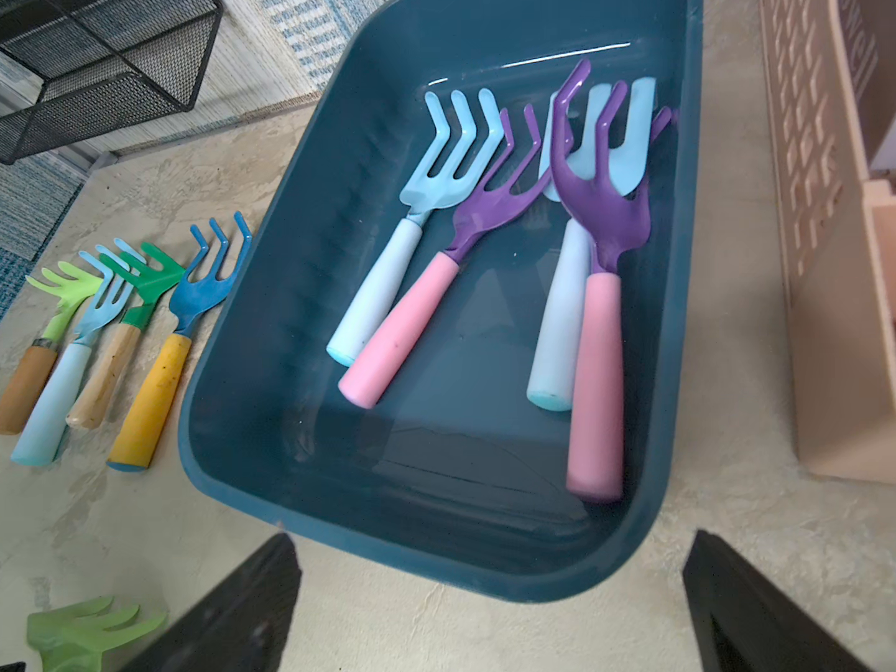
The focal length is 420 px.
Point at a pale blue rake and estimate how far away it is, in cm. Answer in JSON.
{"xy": [556, 322], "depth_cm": 22.6}
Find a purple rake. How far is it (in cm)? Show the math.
Pixel: (598, 373)
Opposite edges: (596, 128), (616, 500)
Size in the image = sqrt((616 - 596)**2 + (500 - 128)**2) = 373 px
Actual size ~ 19.2 cm
Depth = focal length * actual size / size in the image = 420 * 19.2 / 373 = 21.6 cm
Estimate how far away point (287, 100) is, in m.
0.50
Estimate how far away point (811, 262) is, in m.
0.18
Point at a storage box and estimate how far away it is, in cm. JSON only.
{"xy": [239, 373], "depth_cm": 24.8}
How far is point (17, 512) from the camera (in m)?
0.37
